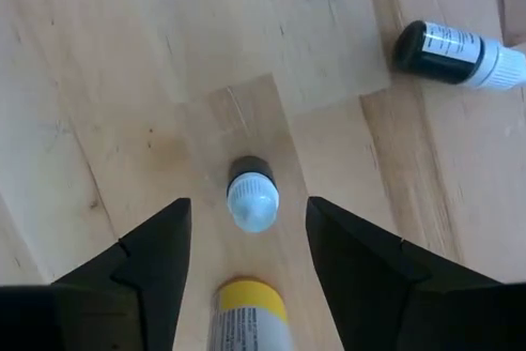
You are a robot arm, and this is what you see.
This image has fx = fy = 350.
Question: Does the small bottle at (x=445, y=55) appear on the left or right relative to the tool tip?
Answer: right

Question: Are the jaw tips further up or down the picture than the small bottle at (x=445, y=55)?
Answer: down

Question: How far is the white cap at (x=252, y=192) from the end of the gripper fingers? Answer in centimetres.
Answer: 0.9

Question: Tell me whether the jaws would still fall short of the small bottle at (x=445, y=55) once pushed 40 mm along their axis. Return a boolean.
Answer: false

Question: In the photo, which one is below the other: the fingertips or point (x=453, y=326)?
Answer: point (x=453, y=326)

